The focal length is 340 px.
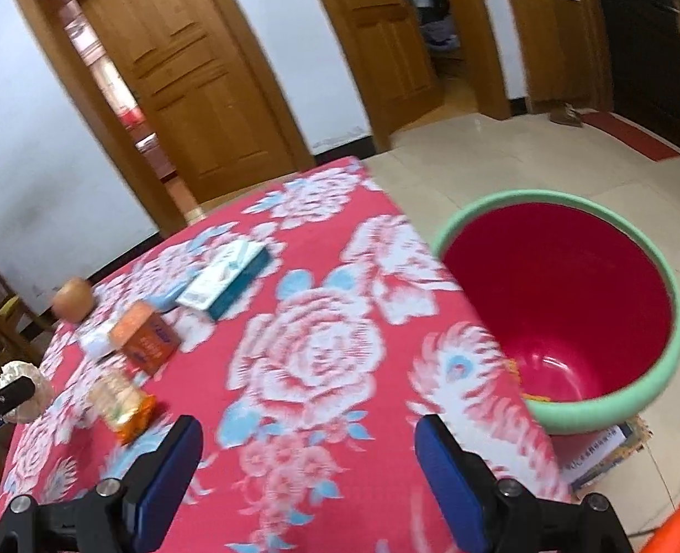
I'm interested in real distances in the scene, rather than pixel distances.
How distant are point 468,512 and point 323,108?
6.089 feet

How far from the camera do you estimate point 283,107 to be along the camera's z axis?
1.60 meters

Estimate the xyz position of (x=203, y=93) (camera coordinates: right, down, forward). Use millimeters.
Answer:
(-761, -1116, 1681)

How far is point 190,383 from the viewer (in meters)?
0.23

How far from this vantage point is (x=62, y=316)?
372mm

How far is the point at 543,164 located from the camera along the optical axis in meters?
1.36

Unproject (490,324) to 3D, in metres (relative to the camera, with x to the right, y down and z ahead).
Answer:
(0.193, 0.055, 0.401)

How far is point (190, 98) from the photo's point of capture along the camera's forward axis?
1700 millimetres

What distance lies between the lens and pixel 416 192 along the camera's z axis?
4.725 feet

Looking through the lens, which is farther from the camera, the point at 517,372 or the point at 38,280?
the point at 38,280

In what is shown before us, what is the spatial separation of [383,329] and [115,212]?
1983 millimetres

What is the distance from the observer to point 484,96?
1.92m

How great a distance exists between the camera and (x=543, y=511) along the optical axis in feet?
0.19

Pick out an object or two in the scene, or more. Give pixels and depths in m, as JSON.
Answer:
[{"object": "orange snack wrapper", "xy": [121, 402], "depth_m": 0.210}, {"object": "paper ball", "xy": [41, 405], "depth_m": 0.179}]

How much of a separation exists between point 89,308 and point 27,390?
273mm

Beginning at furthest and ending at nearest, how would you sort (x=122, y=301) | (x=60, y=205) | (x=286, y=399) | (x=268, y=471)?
(x=60, y=205)
(x=122, y=301)
(x=286, y=399)
(x=268, y=471)

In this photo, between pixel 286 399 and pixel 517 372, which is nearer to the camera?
pixel 286 399

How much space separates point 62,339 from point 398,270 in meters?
0.50
